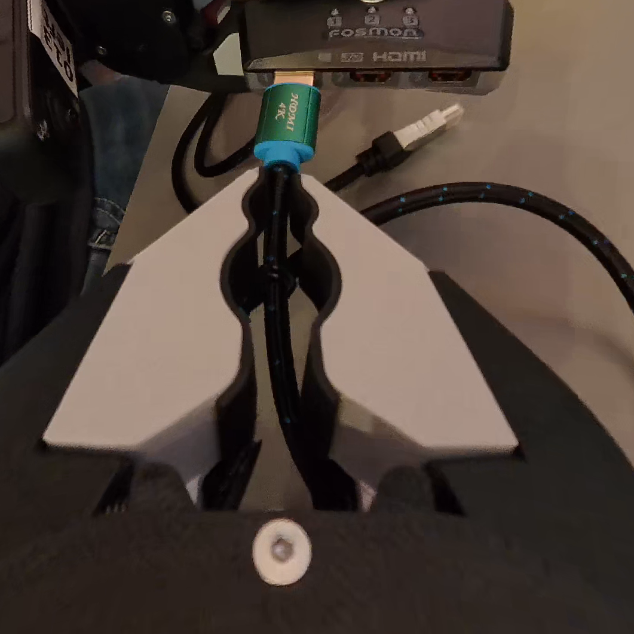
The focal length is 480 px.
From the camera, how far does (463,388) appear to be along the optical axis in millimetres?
77

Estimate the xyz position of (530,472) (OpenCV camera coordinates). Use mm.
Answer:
(27, 19, 68)

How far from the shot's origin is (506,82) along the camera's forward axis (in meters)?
0.249

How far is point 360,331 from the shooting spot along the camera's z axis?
8.4 cm

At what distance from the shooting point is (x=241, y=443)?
0.081 m

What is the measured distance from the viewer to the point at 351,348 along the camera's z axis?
81 millimetres

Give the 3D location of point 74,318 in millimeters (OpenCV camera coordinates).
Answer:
(-42, 0, 81)

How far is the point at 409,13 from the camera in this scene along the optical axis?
6.04 inches

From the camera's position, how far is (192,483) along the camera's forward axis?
80 mm

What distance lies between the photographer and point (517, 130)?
23.4cm

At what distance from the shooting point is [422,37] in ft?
0.493

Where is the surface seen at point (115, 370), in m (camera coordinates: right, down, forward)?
(-0.031, 0.008, 0.074)
